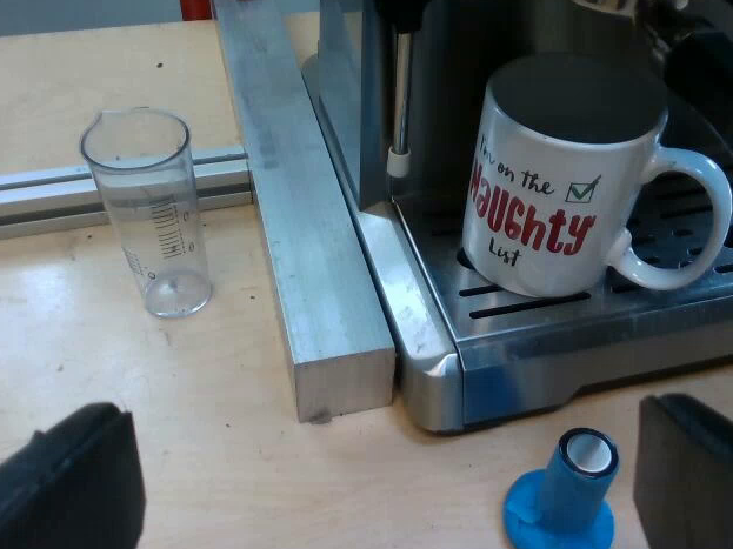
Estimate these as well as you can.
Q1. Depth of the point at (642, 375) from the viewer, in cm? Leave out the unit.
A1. 40.2

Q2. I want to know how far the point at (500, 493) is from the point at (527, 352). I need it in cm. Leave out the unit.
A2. 7.2

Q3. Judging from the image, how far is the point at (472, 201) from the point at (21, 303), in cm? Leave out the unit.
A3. 27.5

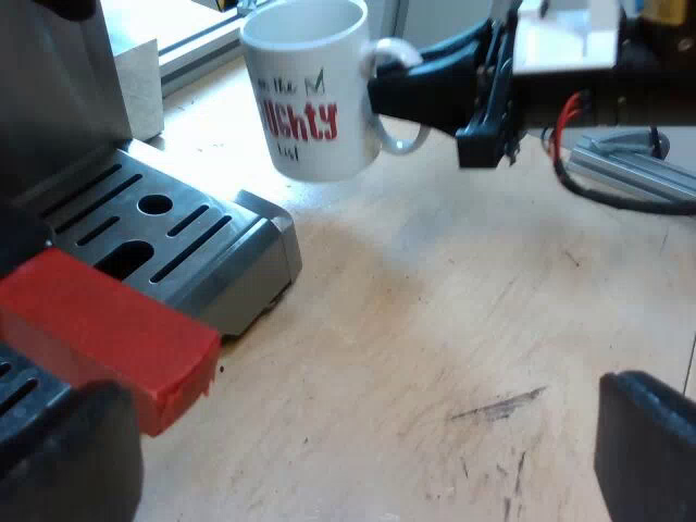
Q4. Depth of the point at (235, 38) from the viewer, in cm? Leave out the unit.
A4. 62.6

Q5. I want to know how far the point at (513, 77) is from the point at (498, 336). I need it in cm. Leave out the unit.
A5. 16.0

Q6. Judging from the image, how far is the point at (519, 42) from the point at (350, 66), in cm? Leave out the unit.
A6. 9.7

